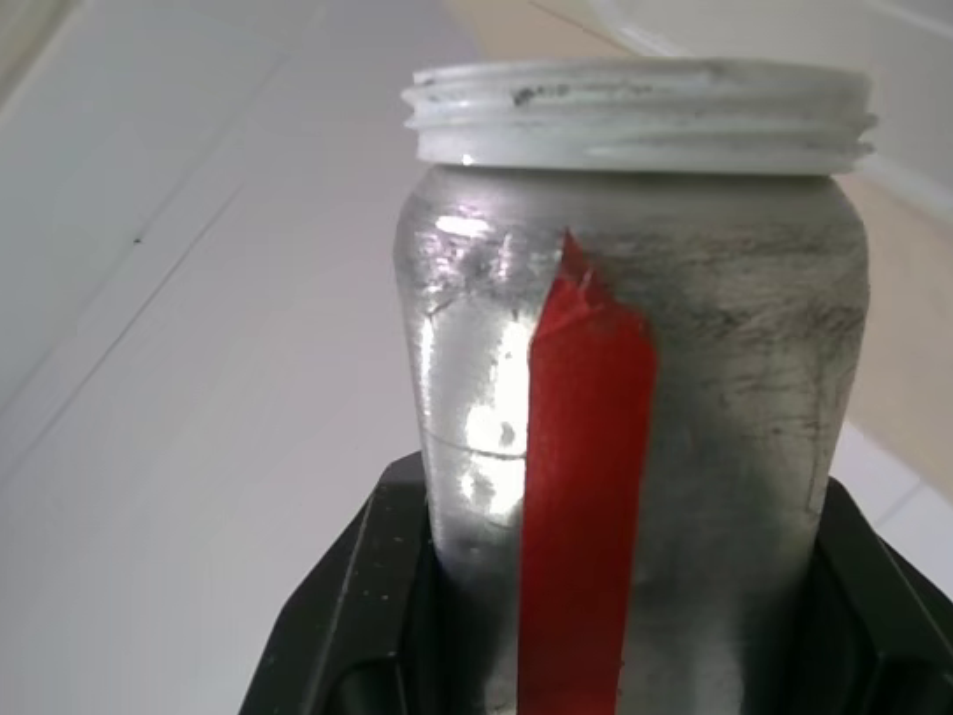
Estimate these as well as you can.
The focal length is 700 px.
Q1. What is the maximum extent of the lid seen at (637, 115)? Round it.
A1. 4 centimeters

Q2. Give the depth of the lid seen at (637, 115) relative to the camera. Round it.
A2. 5 centimeters

